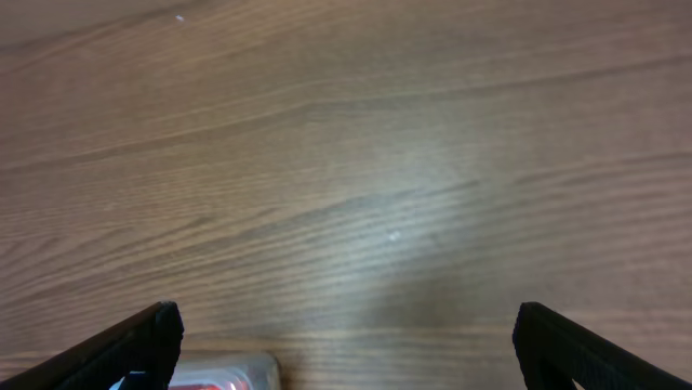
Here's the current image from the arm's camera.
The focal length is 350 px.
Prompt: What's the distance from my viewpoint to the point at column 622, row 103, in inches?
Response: 12.0 inches

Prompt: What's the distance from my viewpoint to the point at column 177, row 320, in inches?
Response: 3.8 inches

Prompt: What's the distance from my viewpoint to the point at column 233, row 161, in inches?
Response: 14.4 inches

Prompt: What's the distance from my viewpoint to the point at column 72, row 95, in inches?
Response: 16.5 inches

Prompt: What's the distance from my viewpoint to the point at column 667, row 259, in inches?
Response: 11.0 inches

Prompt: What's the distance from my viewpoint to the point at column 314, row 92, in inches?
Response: 14.2 inches

